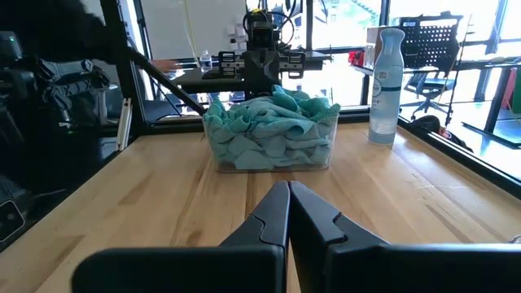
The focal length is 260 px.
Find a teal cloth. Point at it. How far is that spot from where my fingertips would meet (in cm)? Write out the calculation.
Where the fingertips would meet: pixel (290, 192), depth ~ 10.9 cm
Teal cloth: pixel (273, 130), depth ~ 46.3 cm
Forward = object depth - fingertip depth = 46.3 - 10.9 = 35.4 cm
Right of the fingertips ~ 0.6 cm
Down from the fingertips ~ -4.7 cm
Straight-line distance = sqrt(forward**2 + right**2 + down**2) = sqrt(35.4**2 + 0.6**2 + (-4.7)**2) = 35.7 cm
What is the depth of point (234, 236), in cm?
6.2
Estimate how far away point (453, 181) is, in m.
0.447
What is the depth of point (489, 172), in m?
0.445
